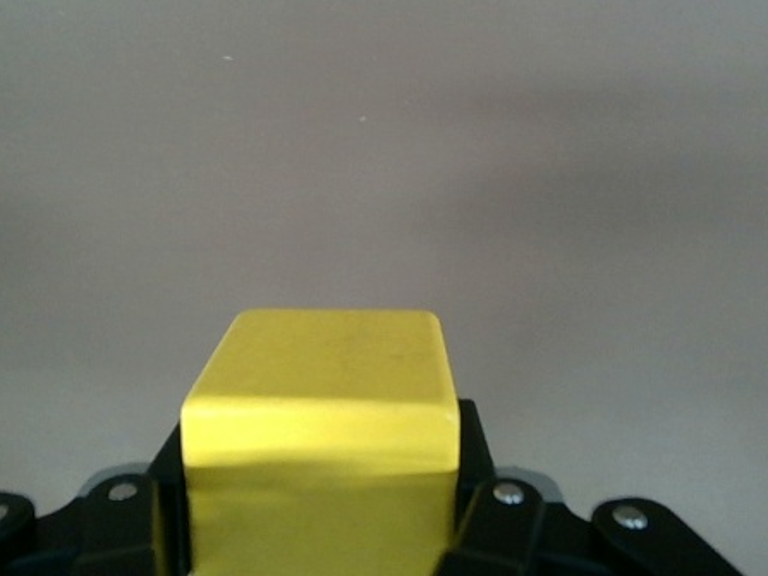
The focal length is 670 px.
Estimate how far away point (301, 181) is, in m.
0.590
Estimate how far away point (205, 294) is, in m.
0.620
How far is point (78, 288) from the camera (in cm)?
60.6
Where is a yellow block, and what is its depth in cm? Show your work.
Position in the image: (318, 423)
Opposite edges: (184, 456), (457, 456)
Apparent size = 457 - 184 = 273 px
Physical size ~ 4.9 cm
Distance = focal length * physical size / apparent size = 670 * 4.9 / 273 = 12.0 cm
